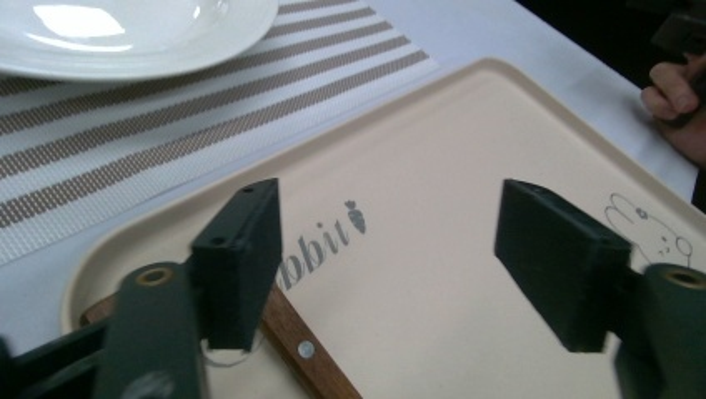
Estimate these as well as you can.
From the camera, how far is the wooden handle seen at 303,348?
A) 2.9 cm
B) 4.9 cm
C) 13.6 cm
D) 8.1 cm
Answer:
C
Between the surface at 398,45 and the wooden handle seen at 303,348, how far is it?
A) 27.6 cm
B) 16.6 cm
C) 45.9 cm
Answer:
A
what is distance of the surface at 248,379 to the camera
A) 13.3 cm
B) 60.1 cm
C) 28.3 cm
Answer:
A
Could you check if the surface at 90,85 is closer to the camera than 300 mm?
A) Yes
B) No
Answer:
A
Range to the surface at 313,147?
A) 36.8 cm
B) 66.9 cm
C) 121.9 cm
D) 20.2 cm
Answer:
D
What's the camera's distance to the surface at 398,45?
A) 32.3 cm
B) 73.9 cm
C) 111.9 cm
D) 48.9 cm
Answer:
A
